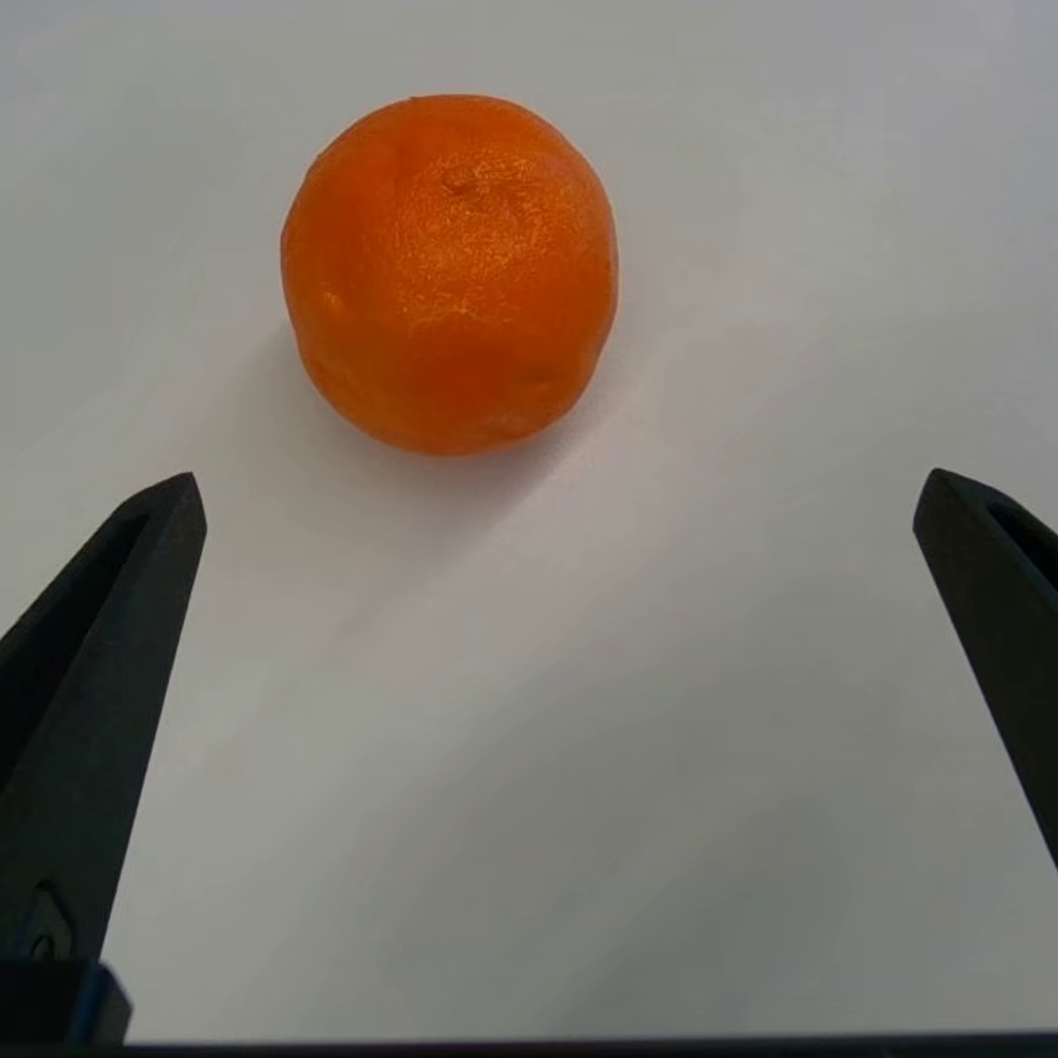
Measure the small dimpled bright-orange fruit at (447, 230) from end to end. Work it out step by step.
Actual span ≈ 7.3 cm
Edge pixels: (439, 96), (461, 454)
Span in the image = sqrt((461 - 439)^2 + (454 - 96)^2) = 359 px
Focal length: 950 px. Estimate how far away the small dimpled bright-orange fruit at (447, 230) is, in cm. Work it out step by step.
Distance = focal length * actual span / span in the image = 950 * 7.3 / 359 = 19.3 cm
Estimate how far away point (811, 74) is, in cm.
27.8
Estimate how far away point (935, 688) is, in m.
0.243
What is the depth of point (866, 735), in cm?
24.0
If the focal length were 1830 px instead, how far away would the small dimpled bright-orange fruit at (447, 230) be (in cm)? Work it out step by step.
Distance = focal length * actual span / span in the image = 1830 * 7.3 / 359 = 37.2 cm
